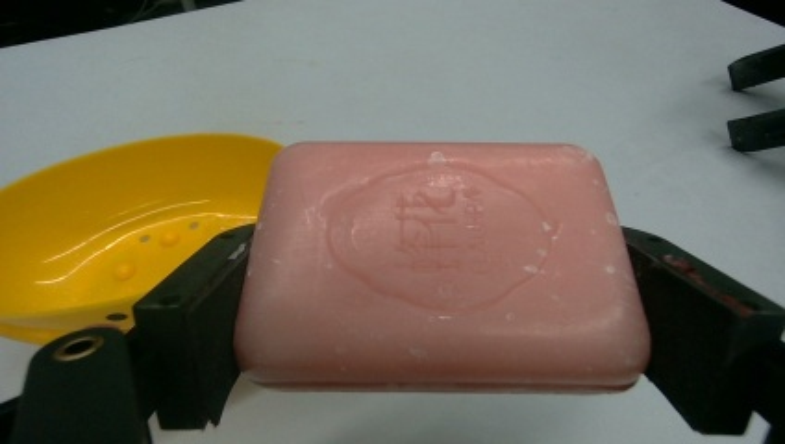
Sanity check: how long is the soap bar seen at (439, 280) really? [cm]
6.7 cm
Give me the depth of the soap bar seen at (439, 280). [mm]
67 mm
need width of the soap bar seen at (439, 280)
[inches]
1.8 in
